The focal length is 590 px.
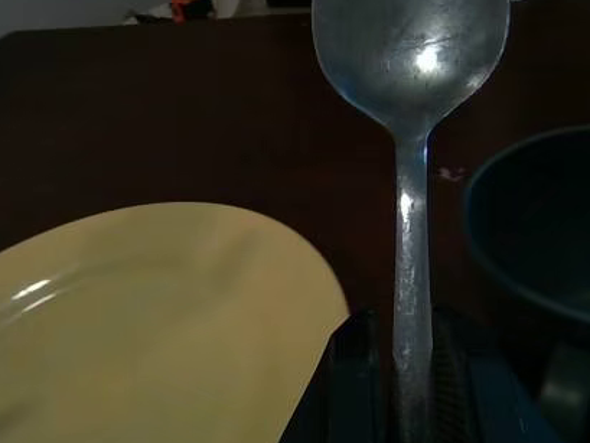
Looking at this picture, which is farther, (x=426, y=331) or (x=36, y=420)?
(x=36, y=420)

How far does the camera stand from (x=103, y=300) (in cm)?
24.9

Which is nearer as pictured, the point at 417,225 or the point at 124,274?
the point at 417,225

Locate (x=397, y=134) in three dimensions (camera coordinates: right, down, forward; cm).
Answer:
(2.3, -2.0, 13.2)

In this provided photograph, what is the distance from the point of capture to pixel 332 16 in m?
0.136

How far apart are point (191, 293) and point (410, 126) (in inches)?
5.42

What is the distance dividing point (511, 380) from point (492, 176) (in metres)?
0.122

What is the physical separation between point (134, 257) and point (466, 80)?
18.0 cm

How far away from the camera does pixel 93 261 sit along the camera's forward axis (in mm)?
267

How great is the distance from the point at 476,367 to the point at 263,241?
0.558 ft

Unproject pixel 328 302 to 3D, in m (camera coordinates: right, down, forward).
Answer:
(0.012, 0.029, 0.206)

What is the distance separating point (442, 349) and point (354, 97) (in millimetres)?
71

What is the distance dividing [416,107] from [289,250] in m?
0.115

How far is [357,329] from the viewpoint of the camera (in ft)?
0.296

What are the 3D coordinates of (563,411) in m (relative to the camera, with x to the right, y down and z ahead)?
(0.063, 0.045, 0.131)

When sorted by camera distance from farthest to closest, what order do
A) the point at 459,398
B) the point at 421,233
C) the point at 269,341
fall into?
the point at 269,341, the point at 421,233, the point at 459,398

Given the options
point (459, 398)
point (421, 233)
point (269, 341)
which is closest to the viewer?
point (459, 398)

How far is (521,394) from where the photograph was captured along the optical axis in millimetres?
75

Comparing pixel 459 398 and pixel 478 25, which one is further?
pixel 478 25

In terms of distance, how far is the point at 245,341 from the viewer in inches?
8.29

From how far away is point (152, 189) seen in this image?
0.332 m

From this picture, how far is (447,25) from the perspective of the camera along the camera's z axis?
0.127m

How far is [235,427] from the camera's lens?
0.594 ft
